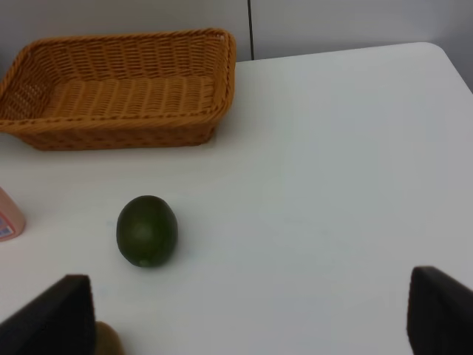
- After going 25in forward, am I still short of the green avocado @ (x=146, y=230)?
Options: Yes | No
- No
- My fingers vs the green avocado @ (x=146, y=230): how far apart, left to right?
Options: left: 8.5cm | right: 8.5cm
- left: 8.5cm
